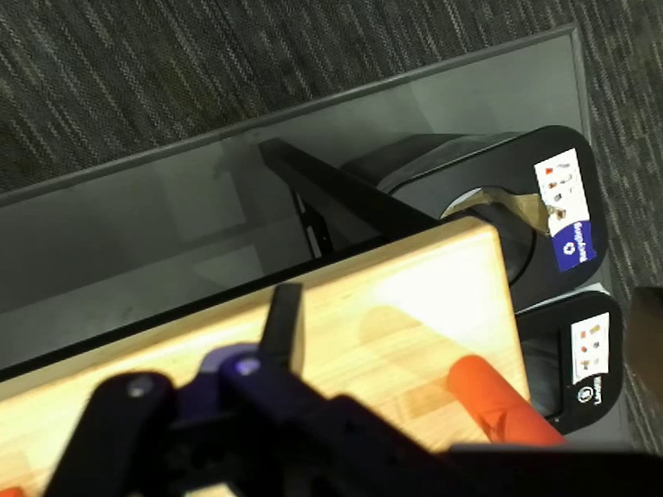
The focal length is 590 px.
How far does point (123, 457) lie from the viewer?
0.296 ft

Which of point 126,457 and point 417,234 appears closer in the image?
point 126,457

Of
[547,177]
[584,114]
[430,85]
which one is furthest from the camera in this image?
[584,114]

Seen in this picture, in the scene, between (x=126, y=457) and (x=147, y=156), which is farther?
(x=147, y=156)

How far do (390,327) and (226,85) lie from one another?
1.020m

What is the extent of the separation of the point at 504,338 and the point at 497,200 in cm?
64.0

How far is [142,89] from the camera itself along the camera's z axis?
1.252 metres

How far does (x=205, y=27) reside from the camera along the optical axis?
4.120 feet

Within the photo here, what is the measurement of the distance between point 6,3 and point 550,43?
1264mm

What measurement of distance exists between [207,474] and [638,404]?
7.444ft

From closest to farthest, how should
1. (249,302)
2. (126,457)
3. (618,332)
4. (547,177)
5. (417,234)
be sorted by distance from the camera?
(126,457)
(249,302)
(417,234)
(547,177)
(618,332)

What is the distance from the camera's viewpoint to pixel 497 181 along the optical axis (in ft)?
3.456

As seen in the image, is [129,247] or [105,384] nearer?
[105,384]

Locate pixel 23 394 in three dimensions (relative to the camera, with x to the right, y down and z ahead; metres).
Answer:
(-0.197, 0.094, 0.392)

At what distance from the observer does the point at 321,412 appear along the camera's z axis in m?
0.093

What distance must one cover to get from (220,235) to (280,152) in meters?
0.306

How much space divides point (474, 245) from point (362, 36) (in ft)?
3.523

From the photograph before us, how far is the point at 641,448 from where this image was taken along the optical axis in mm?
2098

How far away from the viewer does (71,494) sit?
0.084 metres

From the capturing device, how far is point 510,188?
105.9 centimetres

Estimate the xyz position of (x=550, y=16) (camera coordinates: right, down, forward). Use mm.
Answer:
(570, -605, 1510)

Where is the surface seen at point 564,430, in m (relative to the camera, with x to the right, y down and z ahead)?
(0.474, 0.369, 1.184)

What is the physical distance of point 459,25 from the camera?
1.451 m
